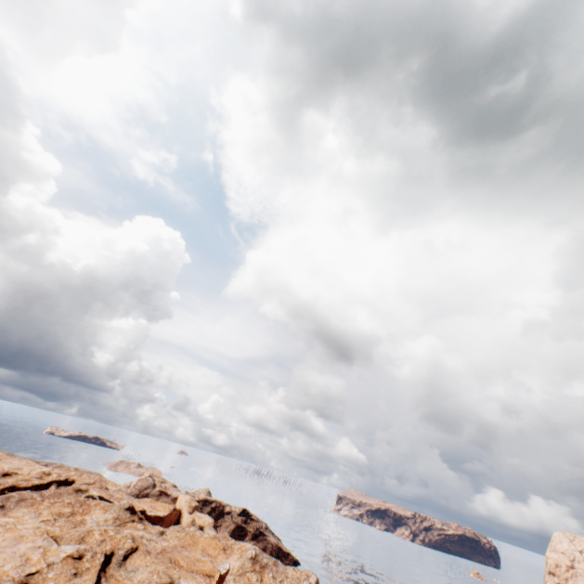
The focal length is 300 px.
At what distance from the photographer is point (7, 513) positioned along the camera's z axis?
41.4 metres

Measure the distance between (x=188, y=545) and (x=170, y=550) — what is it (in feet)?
11.0

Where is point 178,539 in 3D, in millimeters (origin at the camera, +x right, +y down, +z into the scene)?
(-18094, 39316, 47409)

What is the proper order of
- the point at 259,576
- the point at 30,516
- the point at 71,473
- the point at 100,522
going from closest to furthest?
the point at 30,516 < the point at 100,522 < the point at 259,576 < the point at 71,473

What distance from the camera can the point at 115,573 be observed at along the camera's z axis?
3501 cm

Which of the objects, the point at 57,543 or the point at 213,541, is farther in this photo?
the point at 213,541

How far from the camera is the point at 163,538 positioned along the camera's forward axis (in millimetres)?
47995

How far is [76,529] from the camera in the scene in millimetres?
43895

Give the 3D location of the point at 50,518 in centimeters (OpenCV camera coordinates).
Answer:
(-3632, 3393, 4469)

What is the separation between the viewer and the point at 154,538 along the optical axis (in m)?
46.3

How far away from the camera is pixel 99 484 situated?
2746 inches

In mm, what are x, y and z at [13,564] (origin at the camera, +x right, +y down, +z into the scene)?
(-27934, 27267, 29812)

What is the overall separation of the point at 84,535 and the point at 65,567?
6.86 m

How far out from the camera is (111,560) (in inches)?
1434

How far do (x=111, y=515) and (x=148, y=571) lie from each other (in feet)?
75.1

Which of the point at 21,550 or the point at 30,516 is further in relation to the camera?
the point at 30,516

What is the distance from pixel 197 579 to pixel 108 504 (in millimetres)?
30624

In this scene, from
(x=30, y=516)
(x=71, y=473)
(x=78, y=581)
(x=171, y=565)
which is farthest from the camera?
(x=71, y=473)

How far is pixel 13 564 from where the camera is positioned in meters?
29.8

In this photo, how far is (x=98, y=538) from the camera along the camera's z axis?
125 ft

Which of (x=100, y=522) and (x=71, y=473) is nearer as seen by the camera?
(x=100, y=522)

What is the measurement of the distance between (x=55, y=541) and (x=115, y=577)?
370 inches

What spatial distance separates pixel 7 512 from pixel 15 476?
87.0 ft
